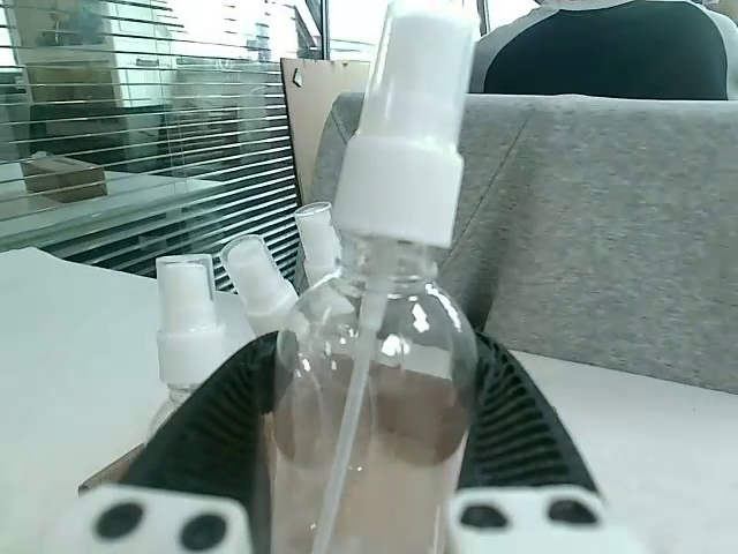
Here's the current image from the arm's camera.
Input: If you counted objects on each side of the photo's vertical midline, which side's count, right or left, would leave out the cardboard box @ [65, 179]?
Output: Right.
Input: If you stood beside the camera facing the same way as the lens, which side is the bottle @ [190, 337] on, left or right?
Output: Left.
